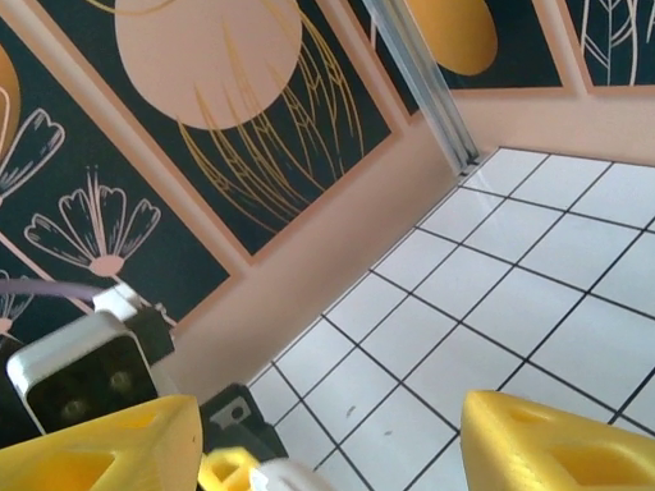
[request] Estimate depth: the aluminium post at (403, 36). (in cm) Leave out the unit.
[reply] 77.7
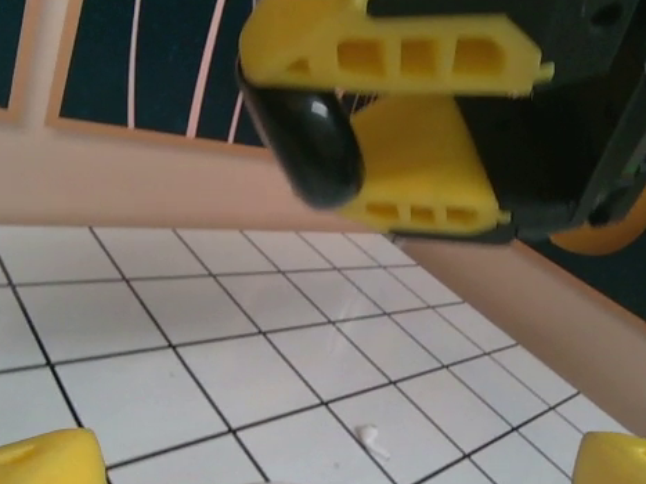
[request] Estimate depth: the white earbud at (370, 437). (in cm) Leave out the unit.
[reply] 45.5
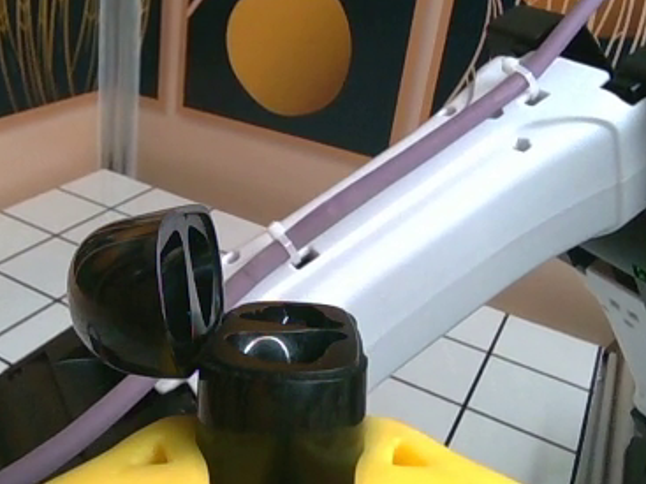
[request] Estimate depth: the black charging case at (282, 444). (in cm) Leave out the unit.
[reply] 7.7
